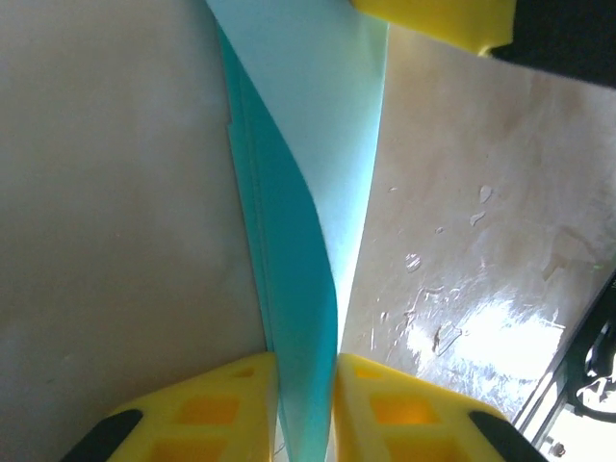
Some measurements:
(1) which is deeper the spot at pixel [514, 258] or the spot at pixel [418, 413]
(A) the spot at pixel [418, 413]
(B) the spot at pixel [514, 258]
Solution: B
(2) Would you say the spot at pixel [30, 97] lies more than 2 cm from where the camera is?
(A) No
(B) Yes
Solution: B
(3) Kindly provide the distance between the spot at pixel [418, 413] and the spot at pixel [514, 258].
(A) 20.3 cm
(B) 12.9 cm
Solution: B
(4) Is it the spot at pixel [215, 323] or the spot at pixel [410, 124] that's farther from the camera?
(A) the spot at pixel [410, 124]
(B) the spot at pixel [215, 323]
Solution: A
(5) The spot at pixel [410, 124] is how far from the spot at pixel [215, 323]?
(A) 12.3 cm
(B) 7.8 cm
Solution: B
